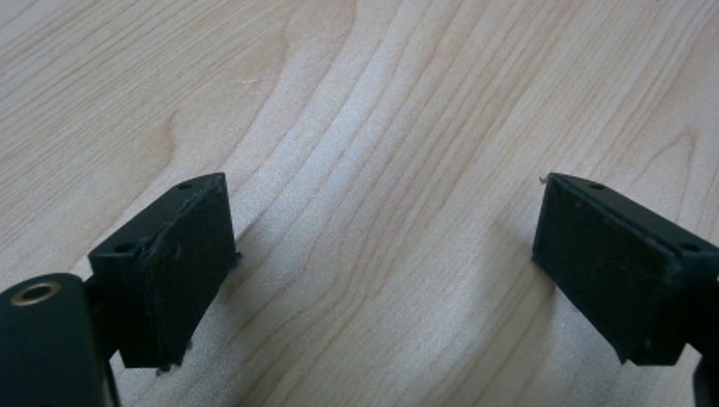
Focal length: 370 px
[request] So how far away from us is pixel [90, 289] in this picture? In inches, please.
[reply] 2.4in
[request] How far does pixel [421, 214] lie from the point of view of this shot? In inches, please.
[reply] 4.1in
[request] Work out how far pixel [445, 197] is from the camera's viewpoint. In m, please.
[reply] 0.107m
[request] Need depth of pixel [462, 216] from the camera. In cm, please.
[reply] 10.5cm
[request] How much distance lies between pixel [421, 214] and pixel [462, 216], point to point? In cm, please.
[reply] 1.2cm
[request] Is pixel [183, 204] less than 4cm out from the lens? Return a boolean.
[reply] false
